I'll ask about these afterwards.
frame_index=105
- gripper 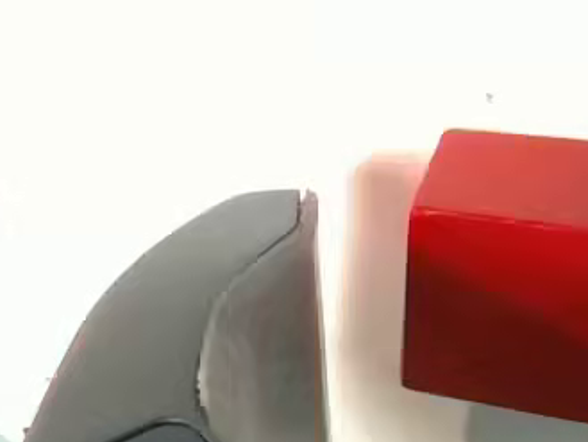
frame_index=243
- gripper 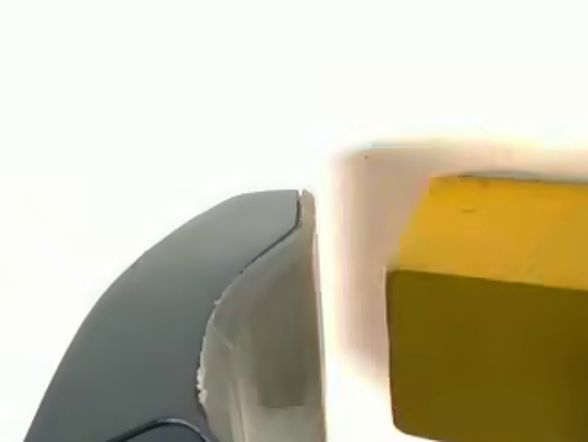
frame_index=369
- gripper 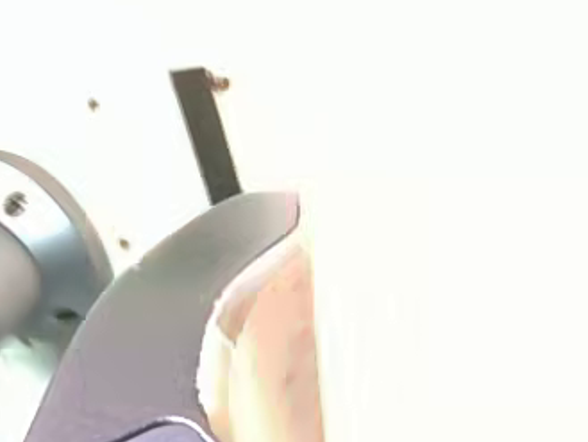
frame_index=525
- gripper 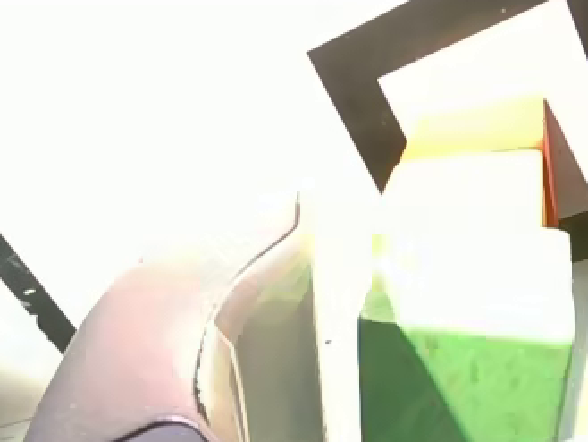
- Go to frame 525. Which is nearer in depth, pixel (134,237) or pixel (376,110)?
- Pixel (376,110)
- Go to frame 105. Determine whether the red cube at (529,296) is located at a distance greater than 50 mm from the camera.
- Yes
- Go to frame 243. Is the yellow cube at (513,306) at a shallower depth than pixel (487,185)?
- Yes
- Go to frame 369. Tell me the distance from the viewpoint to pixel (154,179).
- 305 mm
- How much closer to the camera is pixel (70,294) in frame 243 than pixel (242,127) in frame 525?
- 38 mm
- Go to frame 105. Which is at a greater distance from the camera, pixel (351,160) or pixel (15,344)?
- Pixel (15,344)
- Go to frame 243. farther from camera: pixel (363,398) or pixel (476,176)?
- Pixel (363,398)
